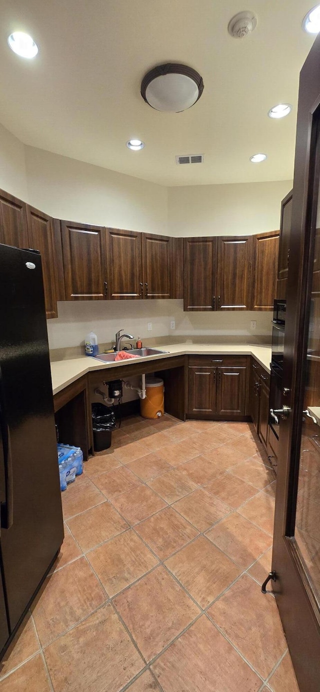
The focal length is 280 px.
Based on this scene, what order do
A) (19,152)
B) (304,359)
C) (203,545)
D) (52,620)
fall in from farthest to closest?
1. (19,152)
2. (203,545)
3. (52,620)
4. (304,359)

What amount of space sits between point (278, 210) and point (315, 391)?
304 centimetres

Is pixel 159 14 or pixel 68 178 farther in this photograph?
pixel 68 178

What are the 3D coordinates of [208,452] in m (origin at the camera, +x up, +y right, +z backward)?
(-1.02, 0.46, -2.71)

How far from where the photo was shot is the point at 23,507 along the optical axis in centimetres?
124

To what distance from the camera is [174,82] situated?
67.1 inches

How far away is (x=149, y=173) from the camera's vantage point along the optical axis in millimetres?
3123

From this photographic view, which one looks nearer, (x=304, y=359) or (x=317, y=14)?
(x=304, y=359)

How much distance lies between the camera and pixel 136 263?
119 inches

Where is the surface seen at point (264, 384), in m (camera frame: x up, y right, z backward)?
(-0.35, 0.94, -2.57)

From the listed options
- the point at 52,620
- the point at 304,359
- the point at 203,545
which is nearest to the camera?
the point at 304,359

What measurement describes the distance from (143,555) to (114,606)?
0.30m

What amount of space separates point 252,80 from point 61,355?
8.50ft

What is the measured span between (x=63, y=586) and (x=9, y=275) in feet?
5.13

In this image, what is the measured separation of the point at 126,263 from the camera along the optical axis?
2.96m

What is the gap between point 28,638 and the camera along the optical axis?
4.07 feet

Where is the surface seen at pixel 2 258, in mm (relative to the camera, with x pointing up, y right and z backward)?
(331, -596, -1075)

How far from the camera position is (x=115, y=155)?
269 centimetres

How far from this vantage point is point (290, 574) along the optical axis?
111 centimetres

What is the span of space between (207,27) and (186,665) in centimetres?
287

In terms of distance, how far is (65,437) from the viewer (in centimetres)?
267

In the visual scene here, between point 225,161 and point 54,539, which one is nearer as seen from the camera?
point 54,539

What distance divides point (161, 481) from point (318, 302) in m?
1.87
